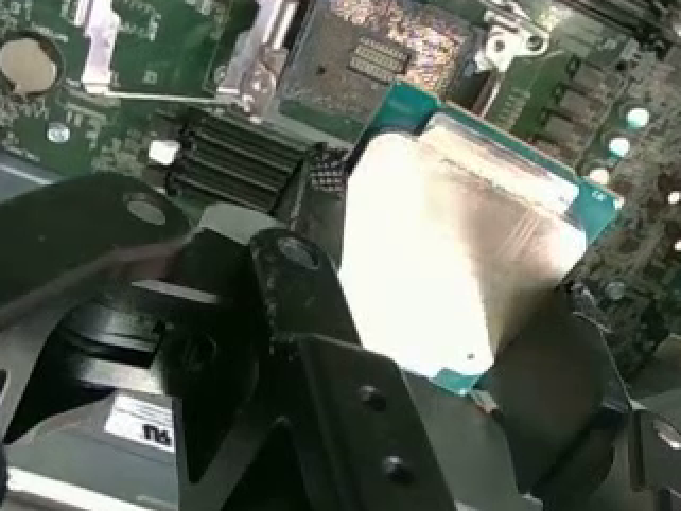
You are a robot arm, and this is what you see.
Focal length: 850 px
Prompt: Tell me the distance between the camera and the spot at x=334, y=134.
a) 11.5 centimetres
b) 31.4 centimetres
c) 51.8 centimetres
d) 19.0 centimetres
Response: b)

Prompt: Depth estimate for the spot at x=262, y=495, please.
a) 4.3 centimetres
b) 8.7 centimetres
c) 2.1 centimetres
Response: b)

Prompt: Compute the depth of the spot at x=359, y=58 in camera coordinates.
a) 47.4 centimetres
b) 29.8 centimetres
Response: b)

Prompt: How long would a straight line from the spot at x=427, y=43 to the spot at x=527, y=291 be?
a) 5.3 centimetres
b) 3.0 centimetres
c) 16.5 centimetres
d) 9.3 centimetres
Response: c)

